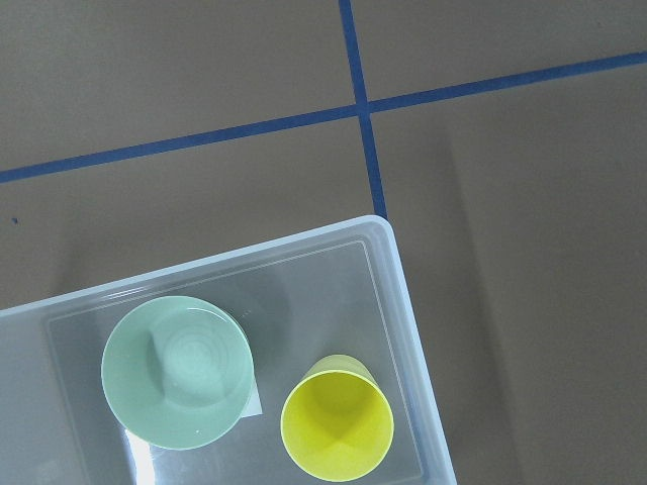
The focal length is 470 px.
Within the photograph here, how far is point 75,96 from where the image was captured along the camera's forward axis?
1.344ft

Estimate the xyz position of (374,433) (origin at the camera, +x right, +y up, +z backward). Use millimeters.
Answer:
(38, -140, -350)

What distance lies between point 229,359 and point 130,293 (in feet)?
0.34

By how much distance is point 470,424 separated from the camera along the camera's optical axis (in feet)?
1.31

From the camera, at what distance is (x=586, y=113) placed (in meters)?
0.39

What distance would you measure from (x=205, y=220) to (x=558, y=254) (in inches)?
11.80

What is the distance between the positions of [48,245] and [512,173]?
0.41 metres

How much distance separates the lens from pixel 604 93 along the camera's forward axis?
1.274 feet

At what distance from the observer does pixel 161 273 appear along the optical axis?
0.32 meters

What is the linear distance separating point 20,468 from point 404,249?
394 millimetres

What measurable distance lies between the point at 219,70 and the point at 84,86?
0.12 meters

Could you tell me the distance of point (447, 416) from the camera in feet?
1.31

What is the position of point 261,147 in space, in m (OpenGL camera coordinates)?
(-0.054, 0.084, -0.403)

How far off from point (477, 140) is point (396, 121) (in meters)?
0.07

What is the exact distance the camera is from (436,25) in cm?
39.4

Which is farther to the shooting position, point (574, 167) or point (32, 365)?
point (32, 365)

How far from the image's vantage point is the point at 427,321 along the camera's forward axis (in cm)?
39.9

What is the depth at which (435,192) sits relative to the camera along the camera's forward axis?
15.61 inches

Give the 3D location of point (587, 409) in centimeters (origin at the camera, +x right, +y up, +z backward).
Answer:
(22.1, -13.8, -39.3)
